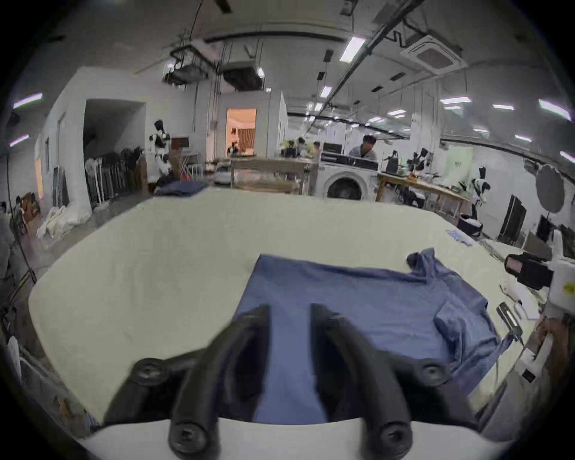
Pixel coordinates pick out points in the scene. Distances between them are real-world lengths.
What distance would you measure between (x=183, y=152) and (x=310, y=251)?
5340mm

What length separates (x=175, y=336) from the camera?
200 millimetres

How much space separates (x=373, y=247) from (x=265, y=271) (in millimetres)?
370

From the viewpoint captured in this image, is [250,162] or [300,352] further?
[250,162]

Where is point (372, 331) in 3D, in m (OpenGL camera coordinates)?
(0.154, -0.185, -0.251)

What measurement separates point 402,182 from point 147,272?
1995 millimetres

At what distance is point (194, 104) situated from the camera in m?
4.212

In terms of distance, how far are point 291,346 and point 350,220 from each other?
0.601 meters

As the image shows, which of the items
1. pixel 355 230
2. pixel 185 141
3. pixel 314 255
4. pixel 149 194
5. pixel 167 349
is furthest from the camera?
pixel 185 141

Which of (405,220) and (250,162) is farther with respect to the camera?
(250,162)

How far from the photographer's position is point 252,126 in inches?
213.79

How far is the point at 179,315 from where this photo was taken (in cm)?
23.8

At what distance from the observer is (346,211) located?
0.810 meters

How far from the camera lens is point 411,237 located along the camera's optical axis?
0.614 meters

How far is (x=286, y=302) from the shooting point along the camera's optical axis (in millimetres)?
301

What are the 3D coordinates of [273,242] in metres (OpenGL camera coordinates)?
(-0.042, -0.035, -0.497)

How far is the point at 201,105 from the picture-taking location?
4.277 metres

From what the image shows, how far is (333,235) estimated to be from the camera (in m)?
0.575

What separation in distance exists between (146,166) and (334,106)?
7936 mm

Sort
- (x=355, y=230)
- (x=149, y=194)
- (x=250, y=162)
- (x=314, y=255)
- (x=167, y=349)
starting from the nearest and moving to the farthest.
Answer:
(x=167, y=349) → (x=314, y=255) → (x=355, y=230) → (x=250, y=162) → (x=149, y=194)

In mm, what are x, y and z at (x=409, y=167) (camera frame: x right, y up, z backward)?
(3908, 2037, -4352)

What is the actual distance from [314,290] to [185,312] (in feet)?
0.834

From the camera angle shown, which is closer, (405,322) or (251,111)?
(405,322)
